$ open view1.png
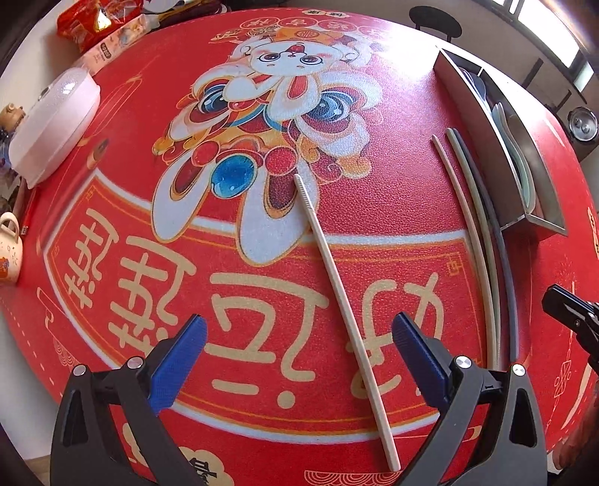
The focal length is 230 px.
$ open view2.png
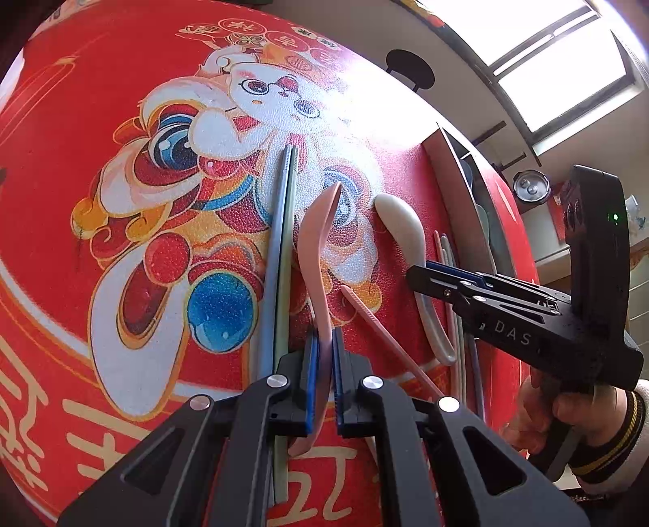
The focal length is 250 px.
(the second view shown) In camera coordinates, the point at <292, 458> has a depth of 10.2 cm.
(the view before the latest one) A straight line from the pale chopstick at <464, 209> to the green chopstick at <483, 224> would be 2.3 cm long.
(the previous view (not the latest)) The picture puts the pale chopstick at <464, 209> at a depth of 14.6 cm.
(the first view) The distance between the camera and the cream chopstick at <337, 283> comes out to 13.3 cm.
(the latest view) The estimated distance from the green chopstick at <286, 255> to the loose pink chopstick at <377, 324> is 7.0 cm.
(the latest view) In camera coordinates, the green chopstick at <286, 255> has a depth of 13.7 cm.
